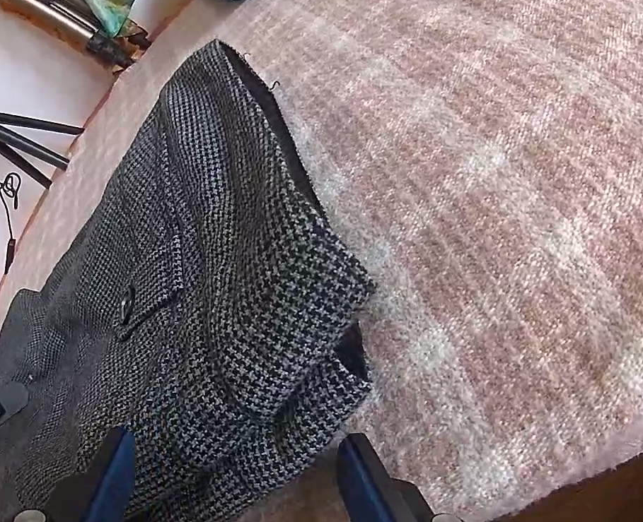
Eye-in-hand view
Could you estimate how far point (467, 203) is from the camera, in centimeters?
Its depth is about 13.1 centimeters.
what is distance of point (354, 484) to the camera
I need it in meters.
Roughly 0.093 meters.
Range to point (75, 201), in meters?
Around 0.413 meters.
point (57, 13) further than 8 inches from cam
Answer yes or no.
yes
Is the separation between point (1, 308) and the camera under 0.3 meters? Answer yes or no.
no
